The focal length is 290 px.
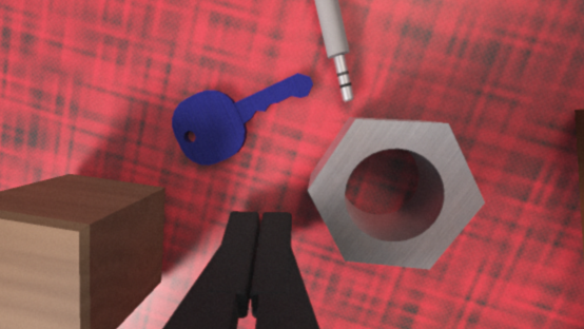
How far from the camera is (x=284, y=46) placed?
0.091 metres

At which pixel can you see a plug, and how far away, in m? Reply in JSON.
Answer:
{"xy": [331, 24], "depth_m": 0.082}

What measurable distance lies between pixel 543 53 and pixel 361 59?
0.170 feet

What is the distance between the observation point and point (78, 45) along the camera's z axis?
0.098 m

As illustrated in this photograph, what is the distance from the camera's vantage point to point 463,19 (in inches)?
3.31

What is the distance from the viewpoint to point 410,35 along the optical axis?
0.086 metres

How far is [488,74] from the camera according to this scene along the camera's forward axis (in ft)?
0.282

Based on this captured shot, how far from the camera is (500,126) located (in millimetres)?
88

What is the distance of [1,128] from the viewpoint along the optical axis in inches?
4.23

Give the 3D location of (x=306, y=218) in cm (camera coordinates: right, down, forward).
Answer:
(0.5, 1.9, 10.1)

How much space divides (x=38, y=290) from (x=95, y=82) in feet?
0.215

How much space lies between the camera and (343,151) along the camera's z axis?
0.075 metres

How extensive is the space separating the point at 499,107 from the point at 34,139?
158mm

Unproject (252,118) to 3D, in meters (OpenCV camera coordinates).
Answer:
(-0.013, -0.015, 0.096)

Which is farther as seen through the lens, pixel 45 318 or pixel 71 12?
pixel 71 12

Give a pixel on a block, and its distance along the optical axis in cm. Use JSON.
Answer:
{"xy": [58, 258], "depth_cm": 7.1}

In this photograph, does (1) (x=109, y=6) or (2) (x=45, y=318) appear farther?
(1) (x=109, y=6)

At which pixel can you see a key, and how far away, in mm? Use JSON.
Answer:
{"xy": [227, 118], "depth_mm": 94}

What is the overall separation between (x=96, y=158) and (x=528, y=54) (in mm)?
144

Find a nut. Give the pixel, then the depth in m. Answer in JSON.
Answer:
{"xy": [419, 218], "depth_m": 0.083}
